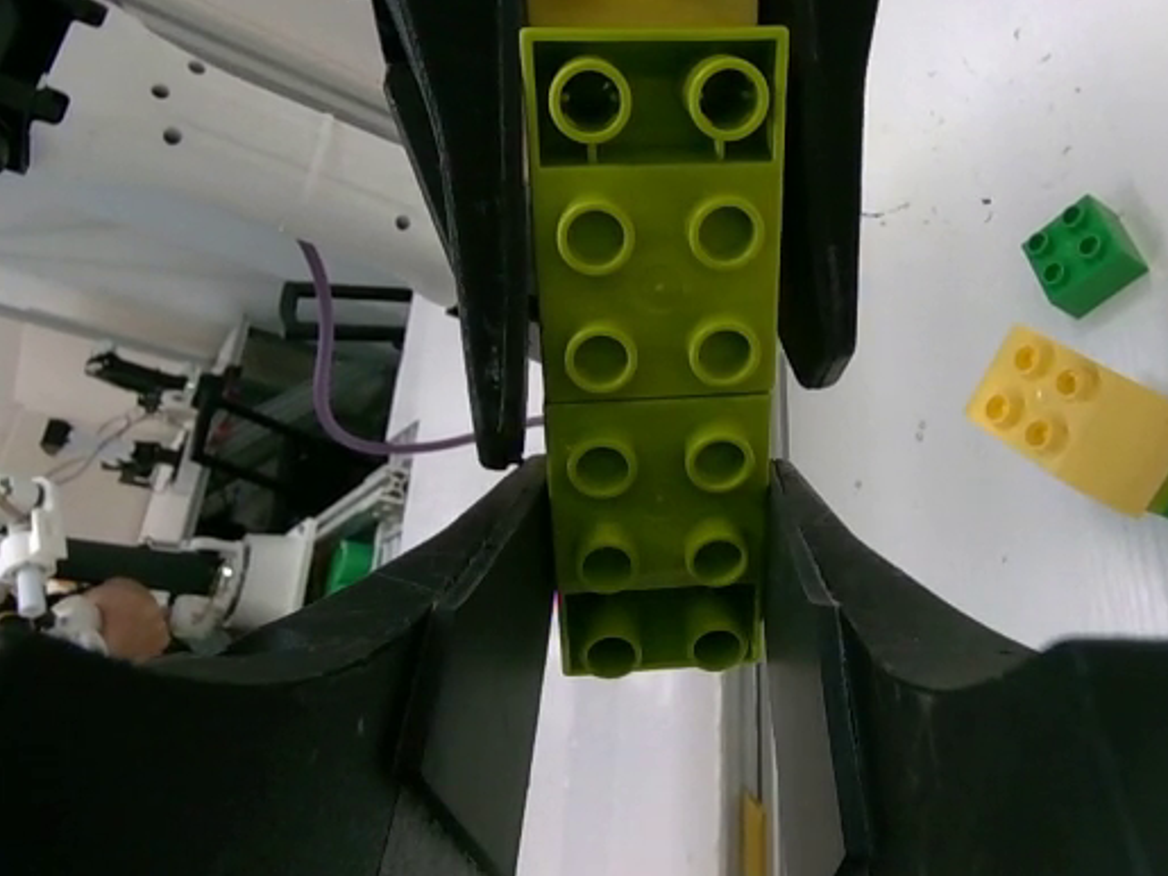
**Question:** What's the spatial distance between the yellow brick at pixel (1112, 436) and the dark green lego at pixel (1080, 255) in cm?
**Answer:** 11 centimeters

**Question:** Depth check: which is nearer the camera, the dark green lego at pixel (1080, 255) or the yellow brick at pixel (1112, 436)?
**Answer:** the yellow brick

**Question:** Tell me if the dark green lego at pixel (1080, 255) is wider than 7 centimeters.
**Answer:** no

